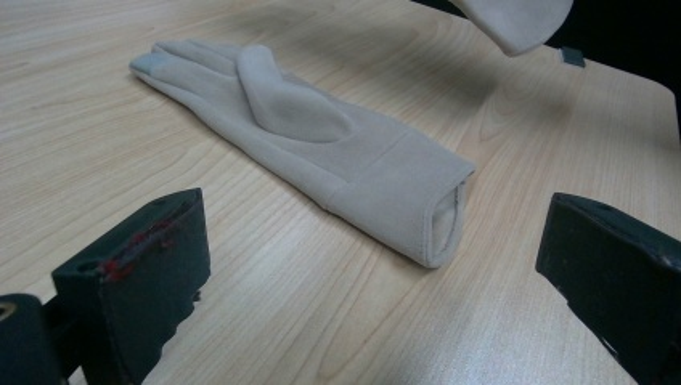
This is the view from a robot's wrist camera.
pixel (281, 56) distance to camera - 29.2 centimeters
pixel (524, 81) camera range - 31.2 centimeters
pixel (138, 259)/pixel (561, 39) closer to camera - pixel (138, 259)
